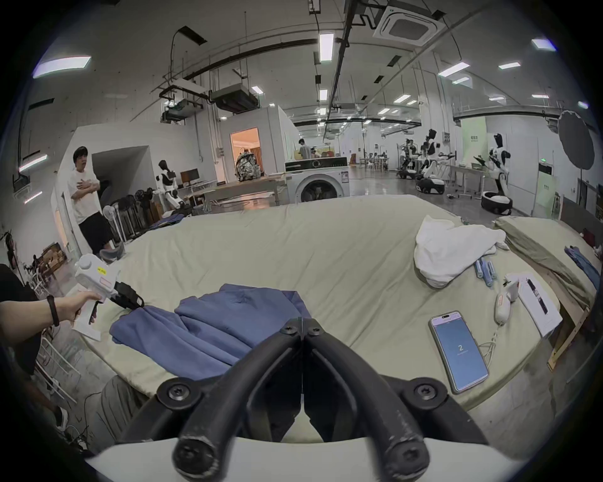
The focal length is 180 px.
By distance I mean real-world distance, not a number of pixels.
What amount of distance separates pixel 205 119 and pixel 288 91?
4016 mm

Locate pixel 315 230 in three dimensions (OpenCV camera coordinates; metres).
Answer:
(0.053, -0.040, 0.680)

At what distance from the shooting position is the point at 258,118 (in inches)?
209.90

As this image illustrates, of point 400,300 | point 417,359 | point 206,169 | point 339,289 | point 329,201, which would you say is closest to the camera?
point 417,359

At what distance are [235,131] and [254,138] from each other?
2.605ft

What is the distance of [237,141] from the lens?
19.744 feet

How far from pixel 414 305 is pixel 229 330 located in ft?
1.16

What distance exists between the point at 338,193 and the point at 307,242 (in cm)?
116.4

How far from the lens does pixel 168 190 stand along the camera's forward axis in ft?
10.32

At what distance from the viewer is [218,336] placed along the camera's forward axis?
0.26 m

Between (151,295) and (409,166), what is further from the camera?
(409,166)

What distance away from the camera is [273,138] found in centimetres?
566.8

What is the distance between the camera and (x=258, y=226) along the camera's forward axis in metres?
0.81

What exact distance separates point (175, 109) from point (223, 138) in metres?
2.27

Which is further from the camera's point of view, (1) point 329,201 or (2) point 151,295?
(1) point 329,201

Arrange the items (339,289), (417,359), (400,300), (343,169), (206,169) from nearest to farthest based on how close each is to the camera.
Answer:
(417,359), (400,300), (339,289), (343,169), (206,169)

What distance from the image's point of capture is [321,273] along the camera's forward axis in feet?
1.44

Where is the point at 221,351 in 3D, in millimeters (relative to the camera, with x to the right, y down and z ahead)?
(-129, 178, 233)

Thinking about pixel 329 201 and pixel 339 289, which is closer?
pixel 339 289

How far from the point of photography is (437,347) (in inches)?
7.87

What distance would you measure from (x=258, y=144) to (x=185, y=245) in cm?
667.9

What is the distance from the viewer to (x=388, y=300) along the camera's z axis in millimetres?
321

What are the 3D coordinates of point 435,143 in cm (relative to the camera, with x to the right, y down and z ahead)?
(296.1, -216.6, 283.2)
